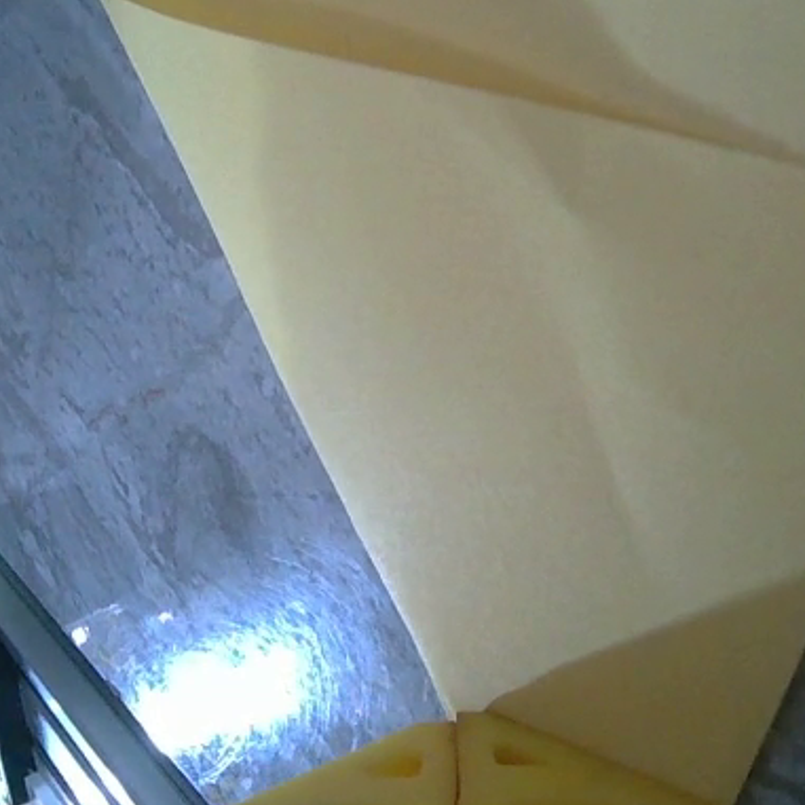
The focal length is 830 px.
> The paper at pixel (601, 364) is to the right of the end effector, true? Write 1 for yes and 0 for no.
1
